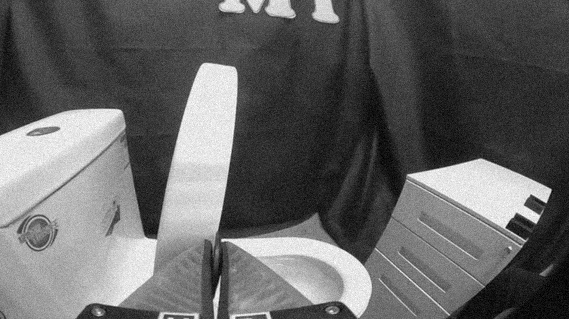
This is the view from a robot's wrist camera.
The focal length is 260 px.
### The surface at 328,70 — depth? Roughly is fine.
Somewhere near 1.11 meters.

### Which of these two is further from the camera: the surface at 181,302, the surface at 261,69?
The surface at 261,69, by depth.

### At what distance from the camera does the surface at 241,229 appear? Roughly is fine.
Maybe 1.17 meters.

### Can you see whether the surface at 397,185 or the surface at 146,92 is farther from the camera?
Looks like the surface at 397,185.

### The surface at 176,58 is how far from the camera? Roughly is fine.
I'd say 0.83 meters.

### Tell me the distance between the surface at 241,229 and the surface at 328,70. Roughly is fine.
That's roughly 0.91 meters.

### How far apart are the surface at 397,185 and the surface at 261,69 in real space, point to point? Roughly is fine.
0.79 meters

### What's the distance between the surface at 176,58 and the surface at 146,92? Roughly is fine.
Around 0.18 meters, point to point.

